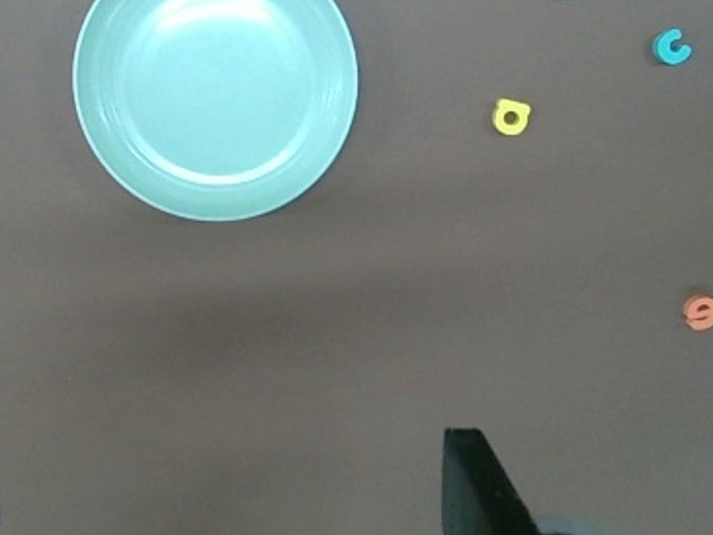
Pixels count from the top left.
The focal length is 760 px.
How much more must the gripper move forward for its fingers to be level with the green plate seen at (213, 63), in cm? 38.9 cm
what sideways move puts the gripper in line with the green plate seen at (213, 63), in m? 0.031 m left
